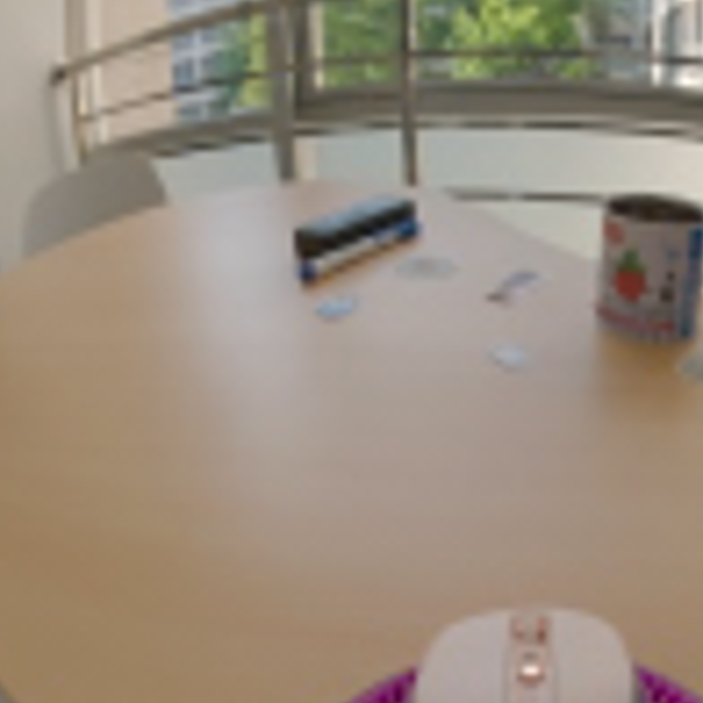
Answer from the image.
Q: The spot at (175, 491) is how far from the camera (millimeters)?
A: ~322 mm.
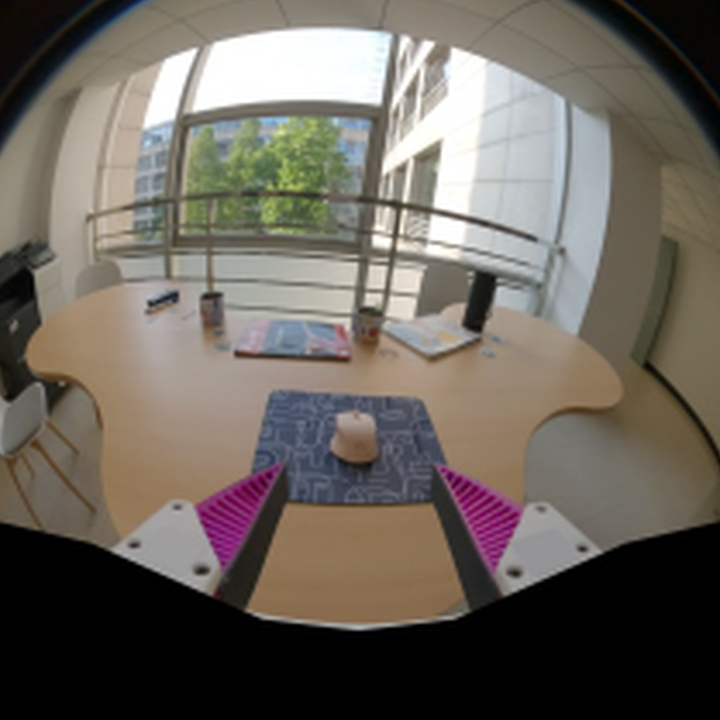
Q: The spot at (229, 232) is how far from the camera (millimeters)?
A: ~1920 mm.
